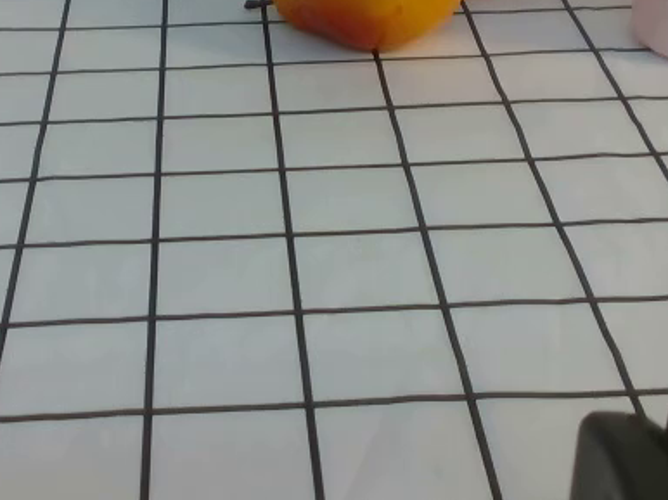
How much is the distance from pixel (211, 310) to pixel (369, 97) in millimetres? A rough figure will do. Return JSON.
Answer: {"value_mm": 147}
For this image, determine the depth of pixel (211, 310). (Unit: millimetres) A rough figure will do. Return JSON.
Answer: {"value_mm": 356}
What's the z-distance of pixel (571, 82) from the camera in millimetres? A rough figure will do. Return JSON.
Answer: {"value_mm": 472}
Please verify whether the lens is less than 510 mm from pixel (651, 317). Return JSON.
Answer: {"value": true}
